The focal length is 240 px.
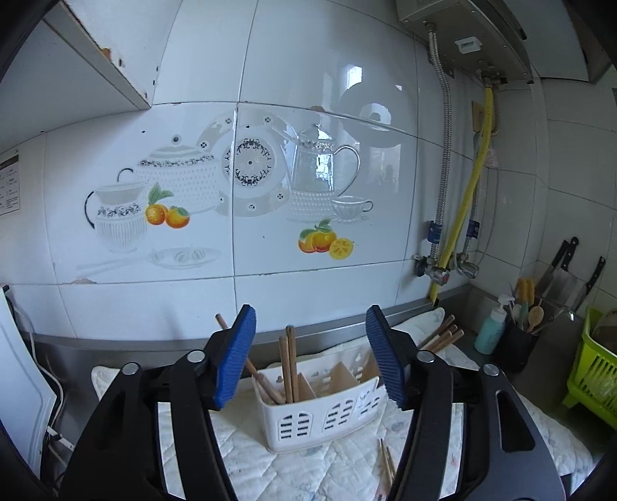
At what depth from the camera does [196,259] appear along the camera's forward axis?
12.14 inches

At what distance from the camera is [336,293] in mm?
419

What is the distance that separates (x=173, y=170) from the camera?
0.858ft

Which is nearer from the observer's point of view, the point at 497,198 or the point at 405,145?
the point at 405,145

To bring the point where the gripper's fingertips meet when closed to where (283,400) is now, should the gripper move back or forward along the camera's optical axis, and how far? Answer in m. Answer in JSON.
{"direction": "forward", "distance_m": 0.120}

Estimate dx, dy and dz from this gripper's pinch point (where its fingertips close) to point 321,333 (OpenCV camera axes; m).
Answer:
(0.018, 0.115, 0.273)

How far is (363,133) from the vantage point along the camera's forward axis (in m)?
0.349

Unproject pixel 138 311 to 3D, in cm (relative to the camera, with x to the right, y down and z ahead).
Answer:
(-26.8, 9.6, 28.9)

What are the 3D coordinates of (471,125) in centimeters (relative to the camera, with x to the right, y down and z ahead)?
(41.3, -32.0, 44.7)

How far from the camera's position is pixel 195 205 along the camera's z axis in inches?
11.31

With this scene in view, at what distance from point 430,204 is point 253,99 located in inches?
15.43

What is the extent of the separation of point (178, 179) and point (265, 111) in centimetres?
14.9

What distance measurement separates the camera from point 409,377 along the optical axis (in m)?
0.070

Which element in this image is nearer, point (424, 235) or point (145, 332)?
point (145, 332)

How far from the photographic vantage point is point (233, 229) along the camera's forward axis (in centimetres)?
31.8

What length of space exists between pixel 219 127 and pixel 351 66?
0.238 m

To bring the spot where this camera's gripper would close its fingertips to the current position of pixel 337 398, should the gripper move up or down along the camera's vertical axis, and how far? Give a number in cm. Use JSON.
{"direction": "down", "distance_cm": 14.0}

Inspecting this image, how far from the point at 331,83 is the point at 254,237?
266mm

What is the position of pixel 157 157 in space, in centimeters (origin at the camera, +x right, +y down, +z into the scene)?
(-20.1, -12.1, 24.6)

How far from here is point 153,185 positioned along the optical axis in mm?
256

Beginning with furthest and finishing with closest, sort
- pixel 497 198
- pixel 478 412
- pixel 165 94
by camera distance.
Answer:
pixel 497 198 > pixel 165 94 > pixel 478 412

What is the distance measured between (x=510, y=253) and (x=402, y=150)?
42.9 cm

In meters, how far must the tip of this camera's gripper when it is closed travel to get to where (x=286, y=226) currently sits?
0.230

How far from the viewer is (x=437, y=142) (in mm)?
414

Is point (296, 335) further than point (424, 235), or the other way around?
point (424, 235)

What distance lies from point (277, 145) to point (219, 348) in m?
0.289

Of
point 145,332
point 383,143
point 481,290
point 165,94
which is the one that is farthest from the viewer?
point 481,290
